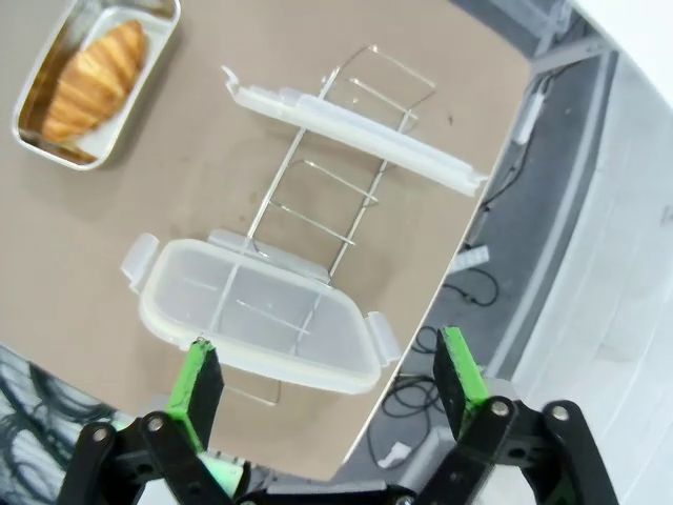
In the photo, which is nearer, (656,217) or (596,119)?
(656,217)

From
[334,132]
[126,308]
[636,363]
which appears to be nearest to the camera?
[334,132]

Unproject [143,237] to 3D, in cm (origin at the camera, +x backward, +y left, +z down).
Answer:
(-27.8, 15.3, -1.9)

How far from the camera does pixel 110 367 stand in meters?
0.365

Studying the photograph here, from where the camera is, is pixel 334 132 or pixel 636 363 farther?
pixel 636 363

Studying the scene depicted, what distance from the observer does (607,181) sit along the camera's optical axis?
4.274ft

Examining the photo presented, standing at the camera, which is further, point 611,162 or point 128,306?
point 611,162

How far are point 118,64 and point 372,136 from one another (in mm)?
263

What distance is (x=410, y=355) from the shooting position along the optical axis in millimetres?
1414

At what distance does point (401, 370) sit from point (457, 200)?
1127mm

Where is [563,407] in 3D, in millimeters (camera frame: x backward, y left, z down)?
(-88, -62, 41)

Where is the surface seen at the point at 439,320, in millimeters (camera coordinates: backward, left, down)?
(-1412, -388, 226)

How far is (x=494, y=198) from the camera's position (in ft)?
4.554

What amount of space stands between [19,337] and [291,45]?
455 millimetres

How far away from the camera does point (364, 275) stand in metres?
0.398

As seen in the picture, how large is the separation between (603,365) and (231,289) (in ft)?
4.182

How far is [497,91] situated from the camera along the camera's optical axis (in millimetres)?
393

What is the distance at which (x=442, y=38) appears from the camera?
0.372 metres

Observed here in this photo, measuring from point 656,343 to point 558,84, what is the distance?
115.2cm

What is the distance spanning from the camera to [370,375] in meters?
0.276

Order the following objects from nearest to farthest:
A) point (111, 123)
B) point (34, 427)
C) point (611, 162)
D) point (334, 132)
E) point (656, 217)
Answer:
point (334, 132), point (111, 123), point (34, 427), point (656, 217), point (611, 162)

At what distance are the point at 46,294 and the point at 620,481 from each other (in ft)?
4.610

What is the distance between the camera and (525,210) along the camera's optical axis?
1.419m
